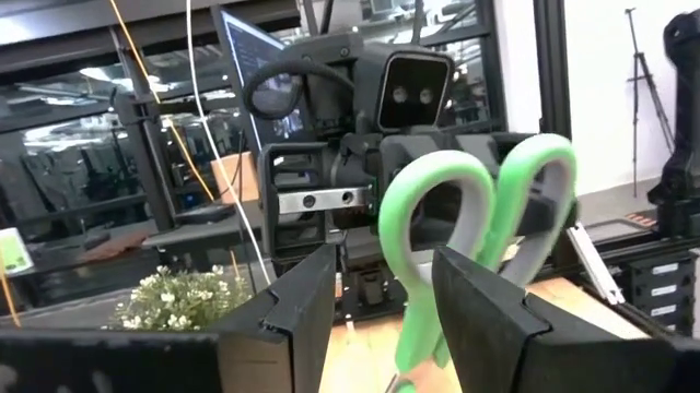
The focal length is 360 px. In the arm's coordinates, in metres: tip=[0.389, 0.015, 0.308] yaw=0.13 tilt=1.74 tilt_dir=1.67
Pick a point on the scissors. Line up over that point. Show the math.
Scissors: pixel (494, 202)
Where the gripper would land: (386, 261)
Gap right in the picture ≈ 0.041 m
Gap up in the picture ≈ 0.016 m
Picture right, in the arm's axes = (cos(yaw), sin(yaw)) = (cos(0.13), sin(0.13)) = (0.992, 0.130)
Picture up, in the arm's axes = (-sin(yaw), cos(yaw)) = (-0.130, 0.992)
Move = gap right × picture right + gap up × picture up = 0.041 × (0.992, 0.130) + 0.016 × (-0.130, 0.992) = (0.039, 0.021) m
Target = tip + move = (0.389, 0.015) + (0.039, 0.021) = (0.428, 0.036) m
Length of the move = √(0.039² + 0.021²) = 0.044 m
Lined up to begin with (within 0.02 m)? 0.044 ≥ 0.02, so no
